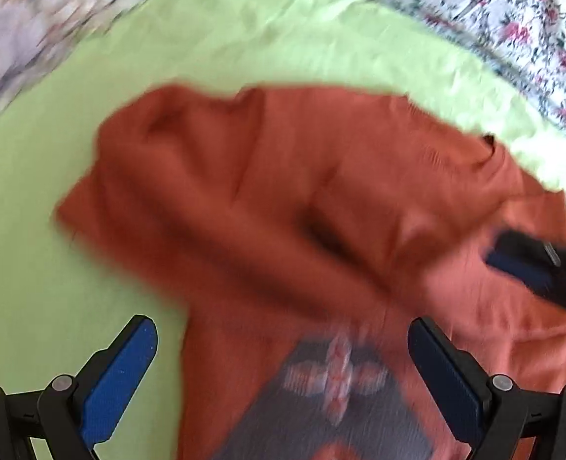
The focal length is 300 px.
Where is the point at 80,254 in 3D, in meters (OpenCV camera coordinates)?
(-0.145, 0.017, 0.183)

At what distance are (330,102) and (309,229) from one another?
0.140 m

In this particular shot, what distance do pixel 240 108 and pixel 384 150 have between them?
14.0 centimetres

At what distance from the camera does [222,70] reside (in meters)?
0.280

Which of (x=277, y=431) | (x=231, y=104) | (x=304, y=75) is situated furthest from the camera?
(x=304, y=75)

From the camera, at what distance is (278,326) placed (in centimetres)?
19.3

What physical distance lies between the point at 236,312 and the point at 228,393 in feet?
0.175

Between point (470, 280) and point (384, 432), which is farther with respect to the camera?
point (470, 280)

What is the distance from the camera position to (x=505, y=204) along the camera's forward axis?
304mm

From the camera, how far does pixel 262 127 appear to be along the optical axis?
0.242 meters

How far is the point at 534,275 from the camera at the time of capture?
117 mm

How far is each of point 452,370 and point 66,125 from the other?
1.044 feet

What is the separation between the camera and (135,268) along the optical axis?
0.557 feet

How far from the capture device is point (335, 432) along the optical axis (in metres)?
0.172

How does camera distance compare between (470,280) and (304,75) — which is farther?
(304,75)

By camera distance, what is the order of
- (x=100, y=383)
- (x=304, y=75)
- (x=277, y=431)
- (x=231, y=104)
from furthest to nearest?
(x=304, y=75) → (x=231, y=104) → (x=277, y=431) → (x=100, y=383)

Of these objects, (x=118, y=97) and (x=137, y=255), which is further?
(x=118, y=97)

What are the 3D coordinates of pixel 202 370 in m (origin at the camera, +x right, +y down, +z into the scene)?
(-0.050, 0.088, 0.172)

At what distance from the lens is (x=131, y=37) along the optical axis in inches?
10.54

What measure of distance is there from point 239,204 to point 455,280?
0.197 m

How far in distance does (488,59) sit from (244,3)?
1.152ft

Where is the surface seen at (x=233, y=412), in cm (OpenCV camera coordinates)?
(-3.1, 11.4, 16.4)

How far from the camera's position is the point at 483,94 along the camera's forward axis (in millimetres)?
325
